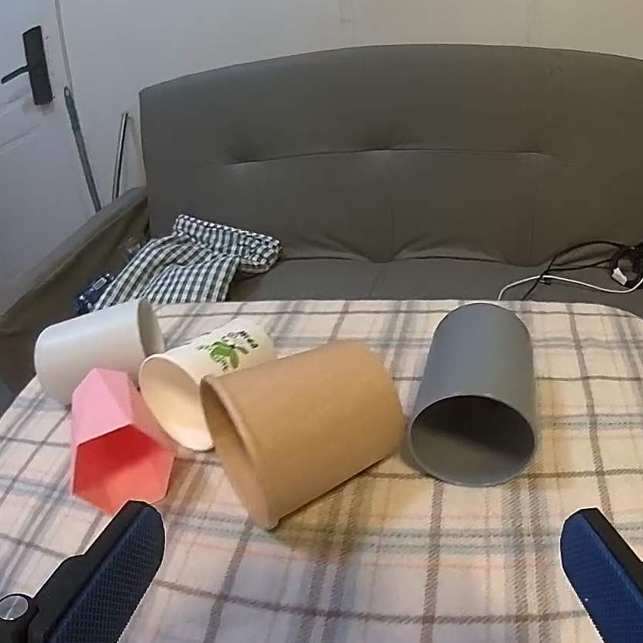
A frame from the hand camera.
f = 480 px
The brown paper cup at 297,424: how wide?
approximately 7.2 cm
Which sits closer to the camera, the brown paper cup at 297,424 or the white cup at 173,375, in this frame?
the brown paper cup
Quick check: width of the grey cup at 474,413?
approximately 6.5 cm
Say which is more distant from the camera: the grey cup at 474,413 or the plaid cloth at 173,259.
the plaid cloth
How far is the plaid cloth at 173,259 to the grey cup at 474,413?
approximately 80.7 cm
